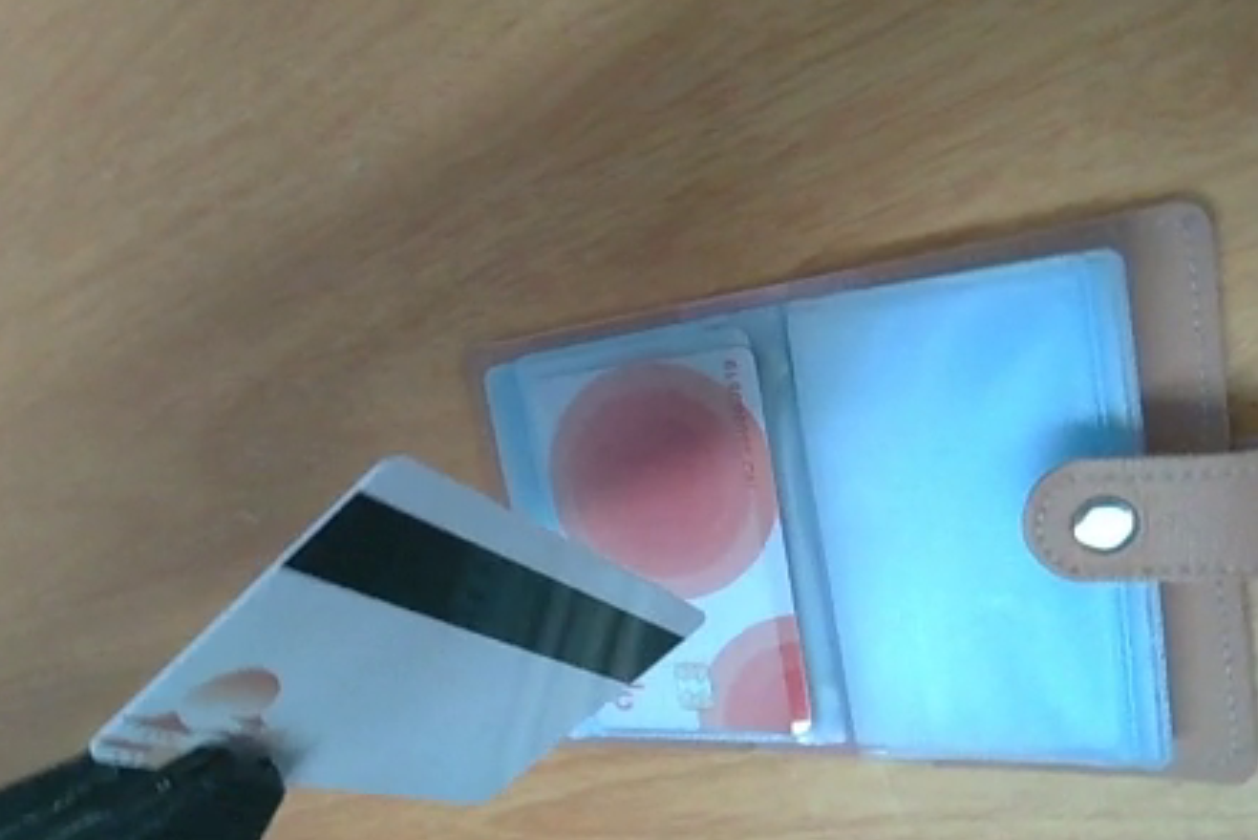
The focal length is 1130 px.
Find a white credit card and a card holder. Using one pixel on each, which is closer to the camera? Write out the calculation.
White credit card: pixel (434, 637), depth ≈ 14.6 cm
Card holder: pixel (949, 494), depth ≈ 21.2 cm
Compare the depths: 14.6 < 21.2
Closer: white credit card
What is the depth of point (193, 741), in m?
0.14
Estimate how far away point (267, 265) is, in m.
0.31
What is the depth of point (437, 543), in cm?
13.0
